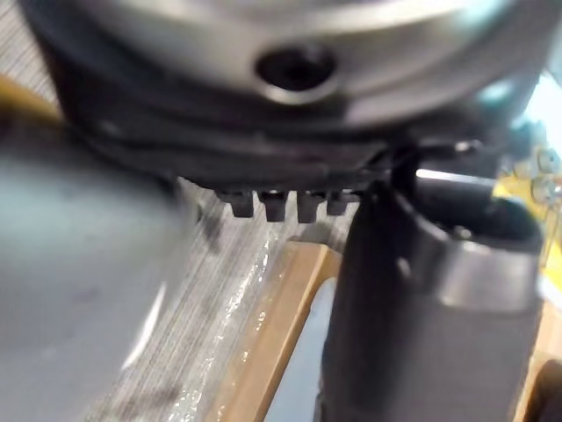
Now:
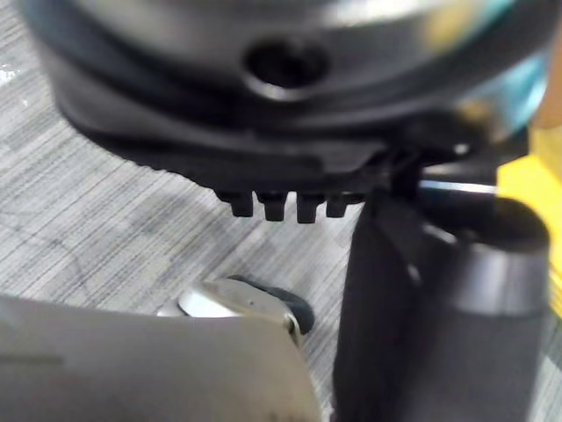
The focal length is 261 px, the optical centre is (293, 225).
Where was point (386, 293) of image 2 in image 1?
on the gripper
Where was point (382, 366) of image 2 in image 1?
on the gripper
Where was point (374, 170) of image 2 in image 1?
on the gripper
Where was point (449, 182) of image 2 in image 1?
moved
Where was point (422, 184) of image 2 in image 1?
moved
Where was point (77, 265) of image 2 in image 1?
out of view
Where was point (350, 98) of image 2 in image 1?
moved
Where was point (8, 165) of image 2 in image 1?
out of view
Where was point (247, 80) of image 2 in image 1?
moved
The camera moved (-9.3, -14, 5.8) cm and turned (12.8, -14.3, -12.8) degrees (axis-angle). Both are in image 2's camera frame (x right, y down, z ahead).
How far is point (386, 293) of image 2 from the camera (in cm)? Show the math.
In image 1: it moves with the camera, so can't triangulate
Depth ≈ 5.0 cm
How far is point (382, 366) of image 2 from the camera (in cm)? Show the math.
In image 1: it moves with the camera, so can't triangulate
Depth ≈ 5.0 cm
